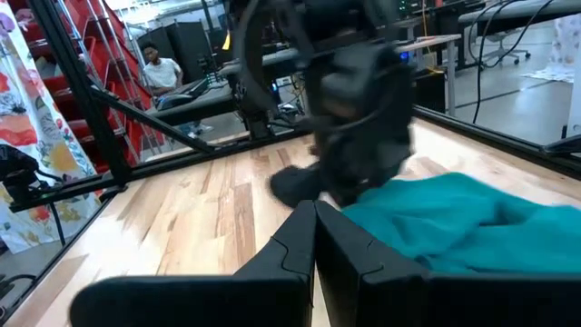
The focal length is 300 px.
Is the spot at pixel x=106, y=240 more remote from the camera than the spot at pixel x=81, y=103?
no

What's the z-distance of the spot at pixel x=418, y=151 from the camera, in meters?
About 0.538 metres.

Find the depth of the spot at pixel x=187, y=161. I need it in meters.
Its depth is about 0.743 metres.

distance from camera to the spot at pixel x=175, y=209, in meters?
It's roughly 0.525 metres from the lens.

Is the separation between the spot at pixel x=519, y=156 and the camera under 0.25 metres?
no

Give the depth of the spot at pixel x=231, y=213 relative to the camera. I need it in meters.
It's about 0.469 metres away.

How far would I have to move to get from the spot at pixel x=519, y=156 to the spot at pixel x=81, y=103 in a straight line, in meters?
Just about 0.850 metres.

